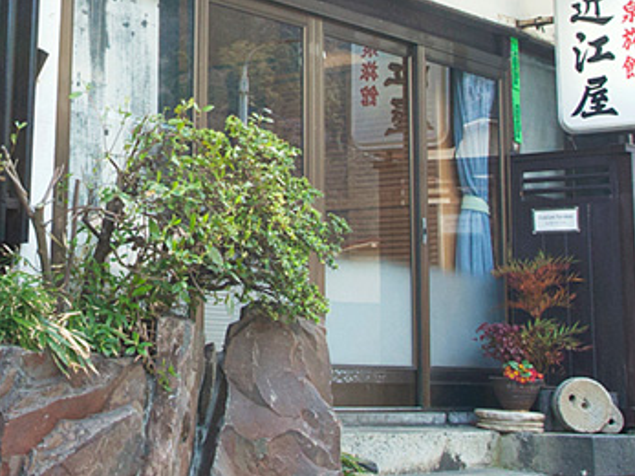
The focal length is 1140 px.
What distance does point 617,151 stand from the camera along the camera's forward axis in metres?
6.99

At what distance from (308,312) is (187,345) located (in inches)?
22.7

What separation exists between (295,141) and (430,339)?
1687mm

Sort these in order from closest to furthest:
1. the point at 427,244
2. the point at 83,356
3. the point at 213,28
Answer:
the point at 83,356 < the point at 213,28 < the point at 427,244

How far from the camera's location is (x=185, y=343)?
4.23 m

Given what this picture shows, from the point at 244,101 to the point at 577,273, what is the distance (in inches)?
94.4

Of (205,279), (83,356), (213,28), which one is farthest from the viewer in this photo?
(213,28)

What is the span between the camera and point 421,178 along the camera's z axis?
745 cm

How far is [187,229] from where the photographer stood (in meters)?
4.31

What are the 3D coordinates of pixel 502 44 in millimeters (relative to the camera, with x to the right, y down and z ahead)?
(1338, -1397, 8167)

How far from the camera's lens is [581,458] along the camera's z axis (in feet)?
20.1

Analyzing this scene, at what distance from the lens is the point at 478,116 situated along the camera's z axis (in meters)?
7.96

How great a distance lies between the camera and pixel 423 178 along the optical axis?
7.46 metres

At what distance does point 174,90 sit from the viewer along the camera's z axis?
6.10m

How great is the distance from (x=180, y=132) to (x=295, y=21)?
257 centimetres

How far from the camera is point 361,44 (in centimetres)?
725

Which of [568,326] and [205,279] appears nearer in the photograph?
[205,279]

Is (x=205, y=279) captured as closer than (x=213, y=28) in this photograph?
Yes

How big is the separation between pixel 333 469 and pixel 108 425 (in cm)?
105

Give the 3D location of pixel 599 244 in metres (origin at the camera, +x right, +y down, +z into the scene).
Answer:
(1.77, 0.04, 7.09)

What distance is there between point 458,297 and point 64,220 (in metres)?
3.71

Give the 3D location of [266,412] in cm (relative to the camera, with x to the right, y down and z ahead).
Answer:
(-20, 69, 450)
